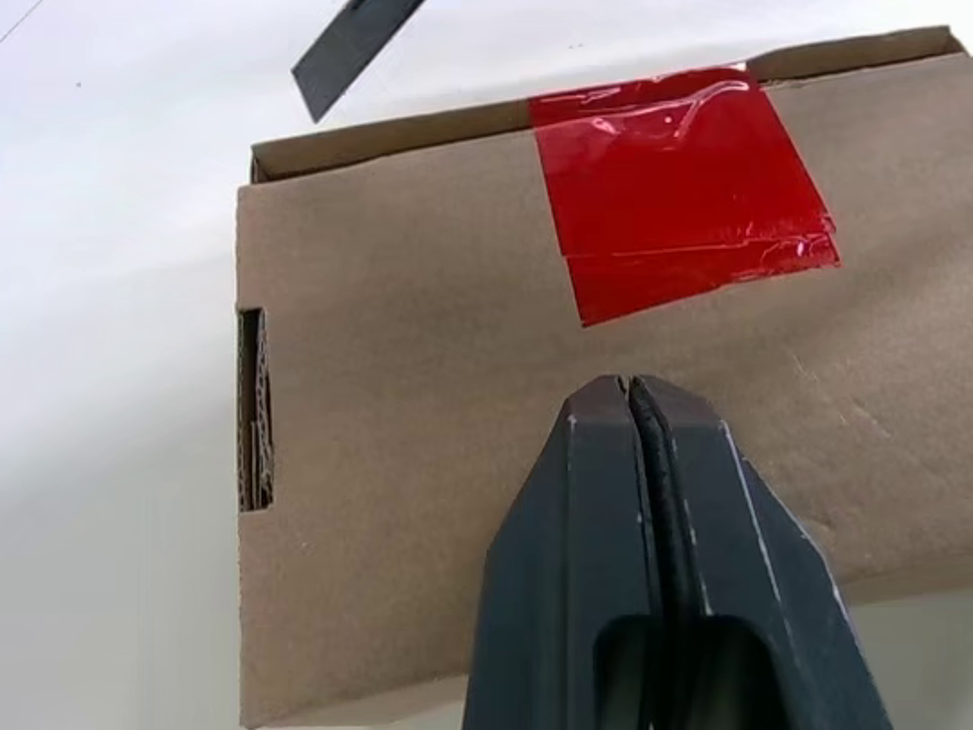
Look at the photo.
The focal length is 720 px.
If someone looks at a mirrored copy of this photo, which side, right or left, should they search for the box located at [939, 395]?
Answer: Left
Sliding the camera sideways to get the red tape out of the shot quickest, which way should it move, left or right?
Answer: Left
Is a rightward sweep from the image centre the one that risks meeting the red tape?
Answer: Yes
